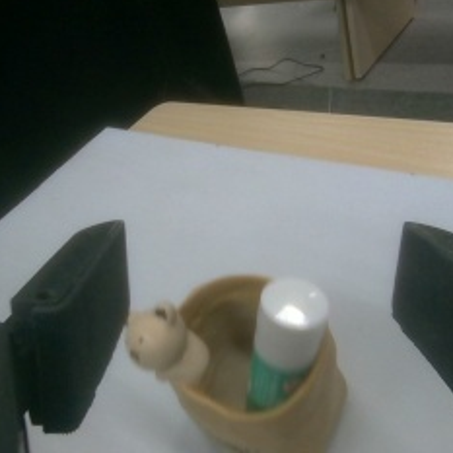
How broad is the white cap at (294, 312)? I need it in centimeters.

2.5 centimeters

